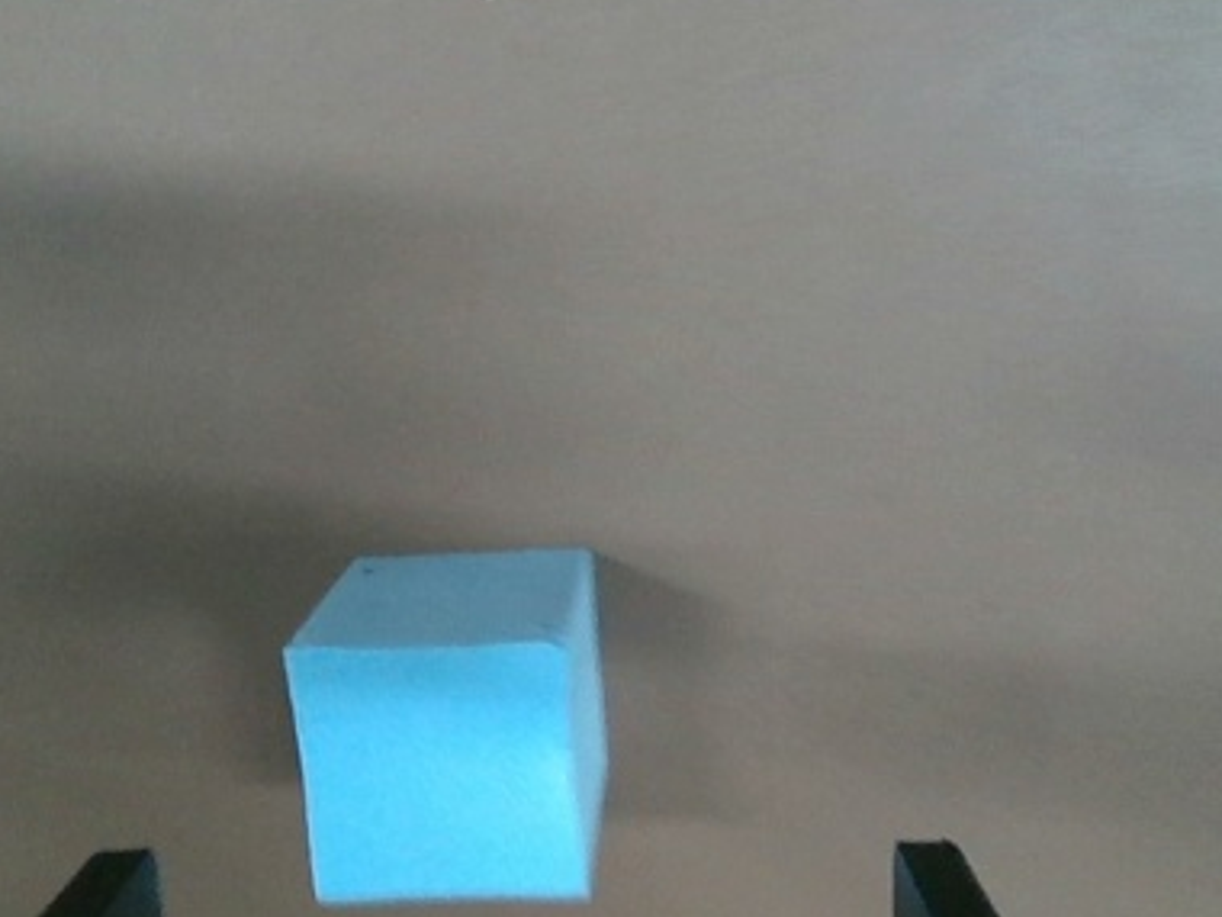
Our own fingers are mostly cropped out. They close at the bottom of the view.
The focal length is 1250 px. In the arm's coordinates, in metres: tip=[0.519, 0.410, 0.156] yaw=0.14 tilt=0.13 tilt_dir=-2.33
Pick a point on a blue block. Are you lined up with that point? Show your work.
Blue block: at (448, 725)
Where the gripper would land: (619, 550)
Gap right in the picture ≈ -0.028 m
Gap up in the picture ≈ -0.015 m
Picture right, in the arm's axes = (cos(yaw), sin(yaw)) = (cos(0.14), sin(0.14)) = (0.990, 0.140)
Picture up, in the arm's axes = (-sin(yaw), cos(yaw)) = (-0.140, 0.990)
Move = gap right × picture right + gap up × picture up = -0.028 × (0.990, 0.140) + (-0.015) × (-0.140, 0.990) = (-0.026, -0.019) m
Target = tip + move = (0.519, 0.410) + (-0.026, -0.019) = (0.493, 0.391) m
Length of the move = √((-0.026)² + (-0.019)²) = 0.032 m
Lined up (within 0.02 m)? 0.032 ≥ 0.02, so no
